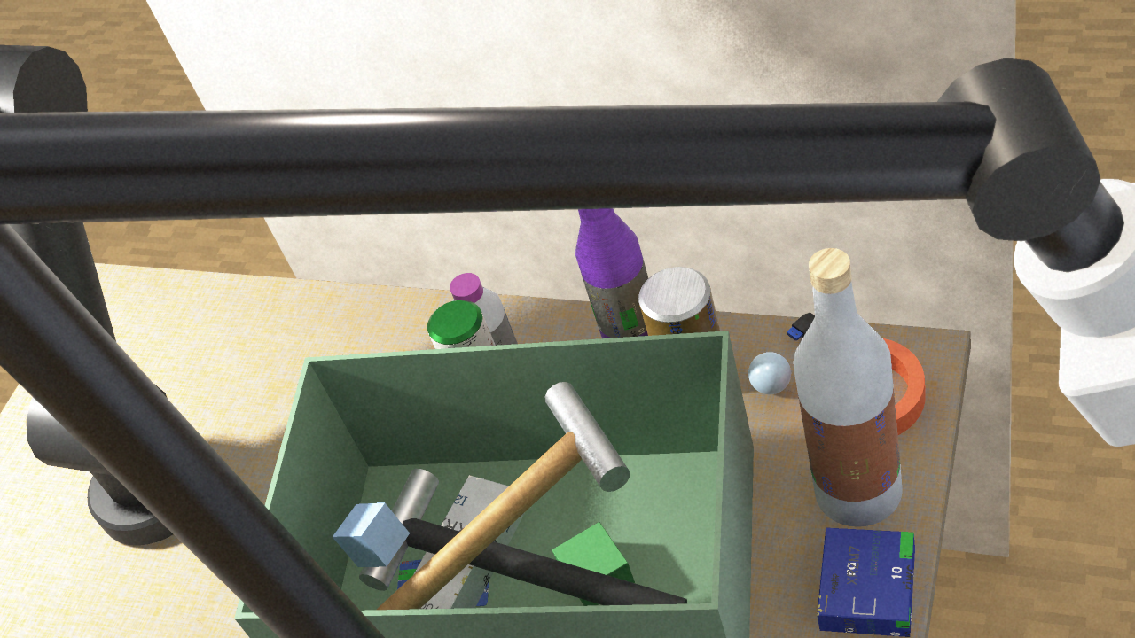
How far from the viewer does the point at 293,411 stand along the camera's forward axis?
1266 mm

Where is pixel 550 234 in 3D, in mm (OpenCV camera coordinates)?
(-23, -112, 1923)

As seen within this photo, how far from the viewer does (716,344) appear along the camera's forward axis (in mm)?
1225

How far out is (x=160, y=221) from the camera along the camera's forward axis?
3175 millimetres

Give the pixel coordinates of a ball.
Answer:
[770, 373]

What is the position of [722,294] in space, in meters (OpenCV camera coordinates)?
(0.204, -0.032, 1.921)

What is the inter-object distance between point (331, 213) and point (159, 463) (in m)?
0.178

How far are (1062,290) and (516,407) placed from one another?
2.245 feet

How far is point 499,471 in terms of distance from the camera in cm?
138.5

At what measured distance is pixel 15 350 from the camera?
0.635 m

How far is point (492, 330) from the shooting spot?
1.410 metres

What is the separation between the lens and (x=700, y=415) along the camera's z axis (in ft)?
4.279

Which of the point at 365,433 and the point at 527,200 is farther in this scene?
the point at 365,433

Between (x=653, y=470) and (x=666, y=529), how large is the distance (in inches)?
2.61

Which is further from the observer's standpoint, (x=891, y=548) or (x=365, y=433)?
(x=365, y=433)

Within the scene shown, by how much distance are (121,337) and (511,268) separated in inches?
22.59

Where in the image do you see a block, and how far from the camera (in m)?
[371,535], 1.216 m

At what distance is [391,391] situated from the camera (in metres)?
1.323

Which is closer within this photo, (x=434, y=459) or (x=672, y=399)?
(x=672, y=399)
